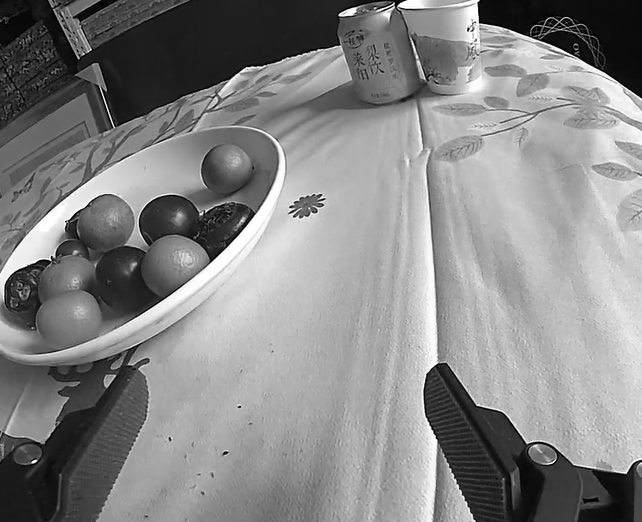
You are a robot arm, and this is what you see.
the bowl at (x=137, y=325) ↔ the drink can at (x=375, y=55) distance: 29.2 centimeters
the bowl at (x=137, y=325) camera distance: 18.0 centimeters
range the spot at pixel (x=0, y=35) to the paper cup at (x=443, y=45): 159.4 centimeters
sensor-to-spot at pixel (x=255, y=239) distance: 22.4 centimeters
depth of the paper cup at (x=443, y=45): 30.2 centimeters
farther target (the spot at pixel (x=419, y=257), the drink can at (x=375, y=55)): the drink can at (x=375, y=55)
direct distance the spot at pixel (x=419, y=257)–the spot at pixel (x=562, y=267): 7.4 centimeters
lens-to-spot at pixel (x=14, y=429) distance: 19.3 centimeters
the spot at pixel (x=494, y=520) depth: 6.5 centimeters
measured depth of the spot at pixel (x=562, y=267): 17.0 centimeters
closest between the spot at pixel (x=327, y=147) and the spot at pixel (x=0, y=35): the spot at pixel (x=327, y=147)
